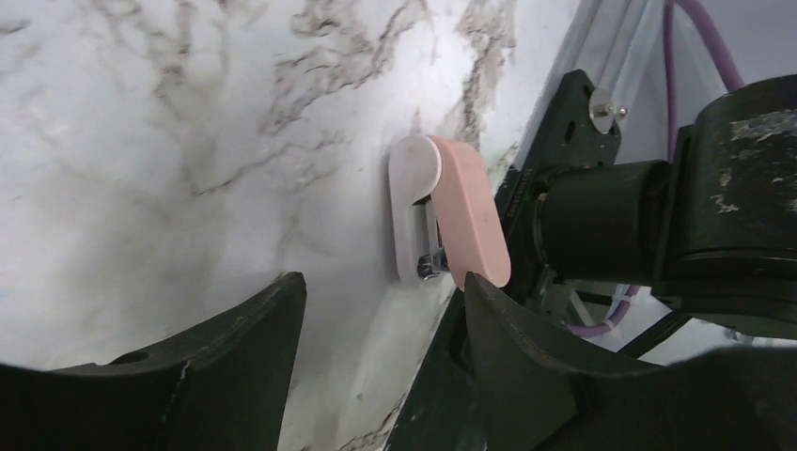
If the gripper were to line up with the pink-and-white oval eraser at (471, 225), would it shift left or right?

right

